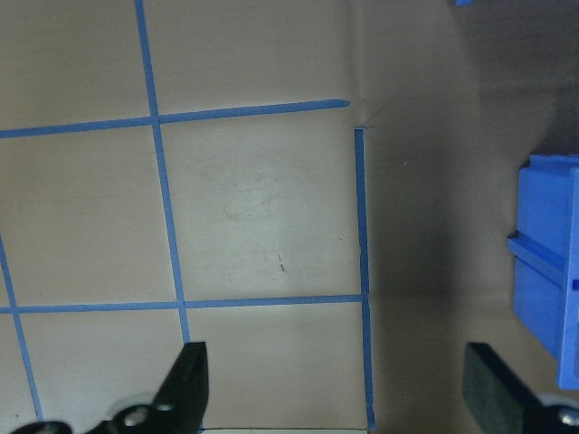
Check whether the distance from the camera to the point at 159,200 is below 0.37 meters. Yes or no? no
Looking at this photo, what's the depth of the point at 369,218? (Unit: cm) The depth is 50.0 centimeters.
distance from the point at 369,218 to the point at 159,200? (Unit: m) Around 0.259 meters.
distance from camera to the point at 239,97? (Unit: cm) 48.5 centimeters.
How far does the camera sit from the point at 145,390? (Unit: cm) I'd estimate 58.4 centimeters.
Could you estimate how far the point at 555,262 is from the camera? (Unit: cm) Its depth is about 39.8 centimeters.
